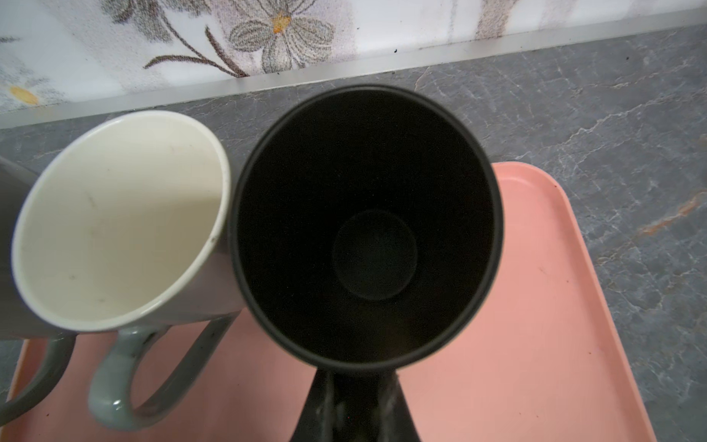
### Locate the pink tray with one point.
(517, 350)

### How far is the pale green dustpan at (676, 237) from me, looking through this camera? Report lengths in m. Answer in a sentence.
This photo doesn't show any pale green dustpan.

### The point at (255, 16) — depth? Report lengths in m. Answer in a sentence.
From the viewpoint of this photo, the point at (255, 16) is 0.237 m away.

